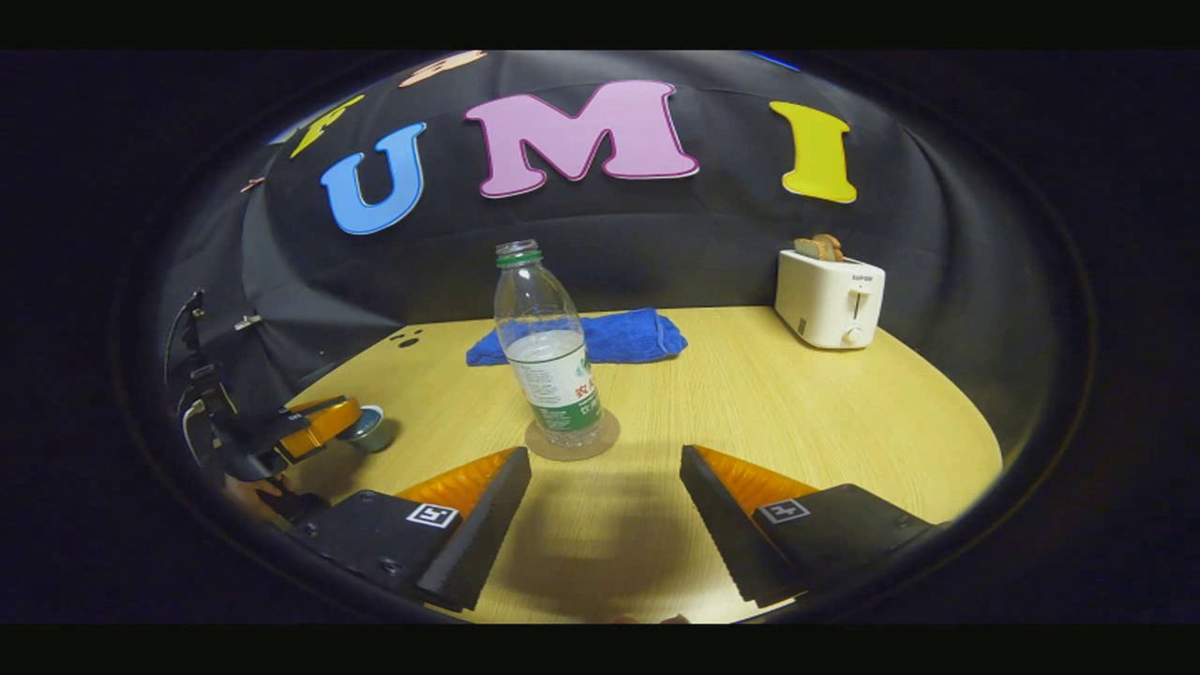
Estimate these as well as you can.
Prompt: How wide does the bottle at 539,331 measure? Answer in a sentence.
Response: A grasp on the bottle at 539,331 requires a jaw opening of about 6.0 cm.

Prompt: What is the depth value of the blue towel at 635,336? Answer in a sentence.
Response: Along the camera's viewing axis, the blue towel at 635,336 is 50.7 cm out.

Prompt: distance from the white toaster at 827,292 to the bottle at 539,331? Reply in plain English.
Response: Straight-line distance, the white toaster at 827,292 to the bottle at 539,331: 45.3 cm.

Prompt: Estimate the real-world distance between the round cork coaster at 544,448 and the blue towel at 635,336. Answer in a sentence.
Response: The segment joining the round cork coaster at 544,448 and the blue towel at 635,336 has a length of 28.1 cm.

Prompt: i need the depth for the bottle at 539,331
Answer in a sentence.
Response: From the lens, the bottle at 539,331 is about 21.3 cm away.

